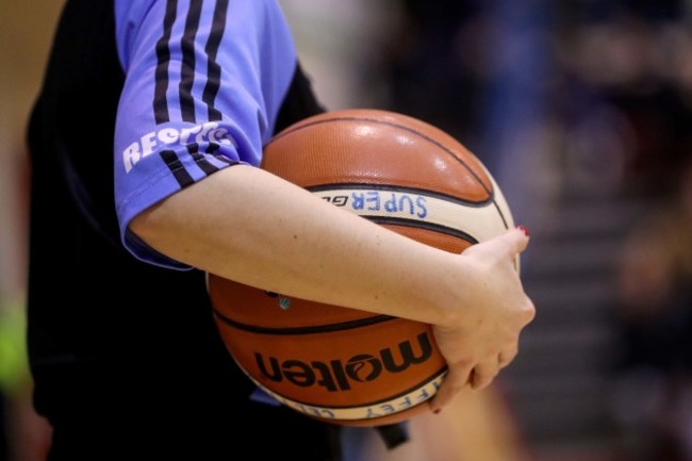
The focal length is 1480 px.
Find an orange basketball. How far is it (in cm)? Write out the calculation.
Position in the image: (344, 338)
Opposite edges: (308, 414), (414, 118)
Apparent size = sqrt((414 - 308)^2 + (414 - 118)^2) = 314 px
Real size ≈ 23.6 cm
Depth = focal length * real size / apparent size = 1480 * 23.6 / 314 = 111.2 cm
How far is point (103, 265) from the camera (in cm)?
115.6
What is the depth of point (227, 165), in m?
0.986
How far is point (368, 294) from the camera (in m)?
0.998
